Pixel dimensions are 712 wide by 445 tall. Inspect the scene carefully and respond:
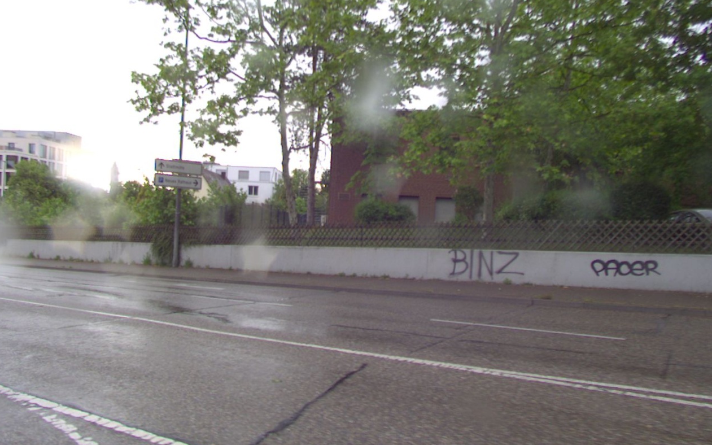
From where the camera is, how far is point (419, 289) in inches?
541

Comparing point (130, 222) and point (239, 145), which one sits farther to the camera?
point (130, 222)

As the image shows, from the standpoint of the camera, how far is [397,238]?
20617mm

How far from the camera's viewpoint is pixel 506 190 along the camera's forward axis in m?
34.6

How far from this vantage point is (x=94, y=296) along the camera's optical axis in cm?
1216

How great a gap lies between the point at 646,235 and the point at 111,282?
49.5 feet

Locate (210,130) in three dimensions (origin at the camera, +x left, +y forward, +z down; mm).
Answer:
(4233, 15973, -2592)

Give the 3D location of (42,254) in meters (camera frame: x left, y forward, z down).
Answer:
(15.84, 27.28, 1.60)

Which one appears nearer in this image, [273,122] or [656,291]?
[656,291]

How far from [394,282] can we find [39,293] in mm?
9057

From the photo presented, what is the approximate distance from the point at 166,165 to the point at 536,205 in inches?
543

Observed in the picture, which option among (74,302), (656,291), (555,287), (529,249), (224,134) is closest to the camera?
(74,302)

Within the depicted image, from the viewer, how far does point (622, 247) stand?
14228 mm

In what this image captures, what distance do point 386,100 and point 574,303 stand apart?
54.9 feet

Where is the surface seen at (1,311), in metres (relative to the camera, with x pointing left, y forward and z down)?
(6.30, 9.55, 1.54)

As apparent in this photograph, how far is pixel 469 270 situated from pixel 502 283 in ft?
3.06

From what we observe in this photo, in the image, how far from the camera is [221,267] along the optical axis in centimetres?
2041

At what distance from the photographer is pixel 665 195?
15.2m

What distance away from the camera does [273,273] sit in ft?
62.8

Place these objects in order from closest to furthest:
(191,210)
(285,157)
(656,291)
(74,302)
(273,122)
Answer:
(74,302) < (656,291) < (273,122) < (285,157) < (191,210)

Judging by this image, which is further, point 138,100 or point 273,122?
point 273,122

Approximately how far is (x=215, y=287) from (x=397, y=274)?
5245 mm

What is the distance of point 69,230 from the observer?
85.9ft
